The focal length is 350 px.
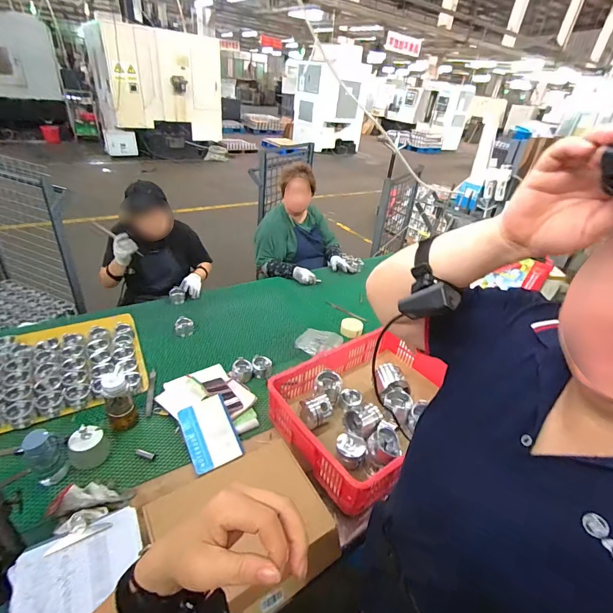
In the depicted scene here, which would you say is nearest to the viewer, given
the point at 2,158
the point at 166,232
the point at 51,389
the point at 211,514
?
the point at 211,514

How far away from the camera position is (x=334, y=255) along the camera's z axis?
81.85 inches

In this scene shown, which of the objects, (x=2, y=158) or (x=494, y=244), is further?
(x=2, y=158)

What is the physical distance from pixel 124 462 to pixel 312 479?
0.516m

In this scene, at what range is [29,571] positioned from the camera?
0.670 meters

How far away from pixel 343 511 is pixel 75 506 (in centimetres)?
64.4

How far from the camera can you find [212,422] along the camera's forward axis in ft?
3.489

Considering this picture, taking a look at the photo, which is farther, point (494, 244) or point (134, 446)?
point (134, 446)

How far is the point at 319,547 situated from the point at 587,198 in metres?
0.795

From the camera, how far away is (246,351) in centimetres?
139.4

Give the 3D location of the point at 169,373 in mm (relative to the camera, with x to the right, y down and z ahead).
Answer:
(-498, 244, 1258)

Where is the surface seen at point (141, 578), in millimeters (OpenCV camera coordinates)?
(-142, 234, 298)

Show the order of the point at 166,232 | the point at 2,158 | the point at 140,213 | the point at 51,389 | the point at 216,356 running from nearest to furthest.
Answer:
the point at 51,389 < the point at 216,356 < the point at 140,213 < the point at 166,232 < the point at 2,158

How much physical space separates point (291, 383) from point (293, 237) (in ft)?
3.686

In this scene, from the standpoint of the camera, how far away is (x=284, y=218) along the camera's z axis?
197.7cm

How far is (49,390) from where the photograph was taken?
3.528ft

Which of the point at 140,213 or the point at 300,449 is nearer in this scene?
the point at 300,449

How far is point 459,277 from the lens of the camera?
1.363 ft

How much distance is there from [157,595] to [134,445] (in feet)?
2.608

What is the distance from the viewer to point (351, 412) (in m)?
1.085

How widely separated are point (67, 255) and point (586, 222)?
219.1 centimetres

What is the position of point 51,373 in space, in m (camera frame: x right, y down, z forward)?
(-0.843, 0.222, 1.146)

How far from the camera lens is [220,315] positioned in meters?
1.609
